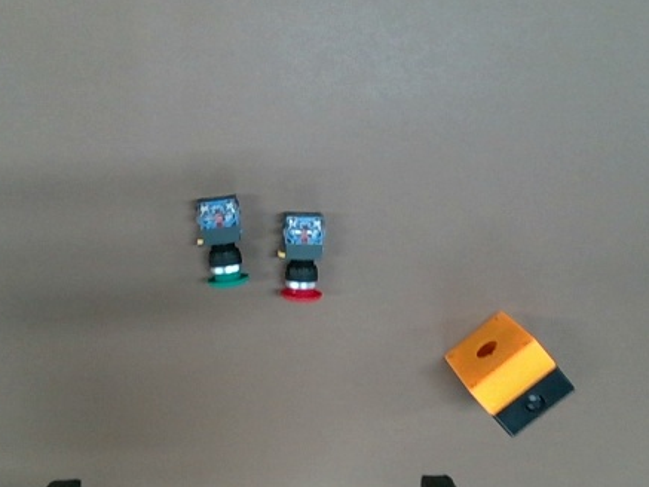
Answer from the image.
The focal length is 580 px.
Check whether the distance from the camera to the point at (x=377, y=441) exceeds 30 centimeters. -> Yes.
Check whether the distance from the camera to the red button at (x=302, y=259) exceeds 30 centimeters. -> Yes.
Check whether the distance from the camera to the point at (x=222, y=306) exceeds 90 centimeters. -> No.
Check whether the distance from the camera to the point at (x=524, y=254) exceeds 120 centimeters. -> No.
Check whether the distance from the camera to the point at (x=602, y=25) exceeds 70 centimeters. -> No.
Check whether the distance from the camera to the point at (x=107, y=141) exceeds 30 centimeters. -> Yes.
